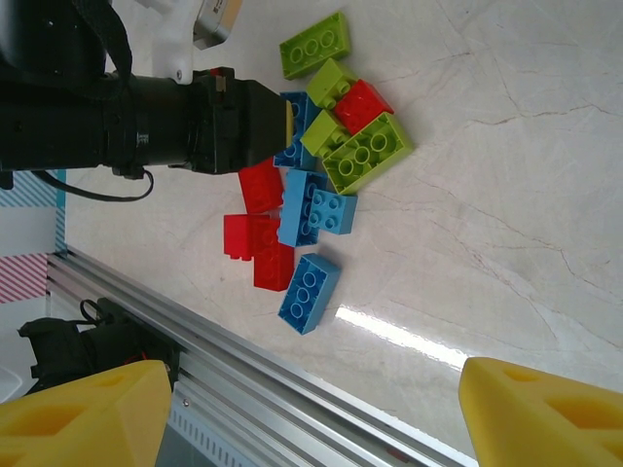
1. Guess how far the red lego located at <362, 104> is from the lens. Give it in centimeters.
approx. 28.5cm
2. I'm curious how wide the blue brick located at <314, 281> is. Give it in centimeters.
approx. 3.7cm
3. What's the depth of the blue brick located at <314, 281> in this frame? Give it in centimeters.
approx. 32.0cm
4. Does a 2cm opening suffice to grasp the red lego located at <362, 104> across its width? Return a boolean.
false
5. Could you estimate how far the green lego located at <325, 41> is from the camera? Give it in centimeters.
approx. 31.3cm
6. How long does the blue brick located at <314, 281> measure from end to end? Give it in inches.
approx. 2.7in
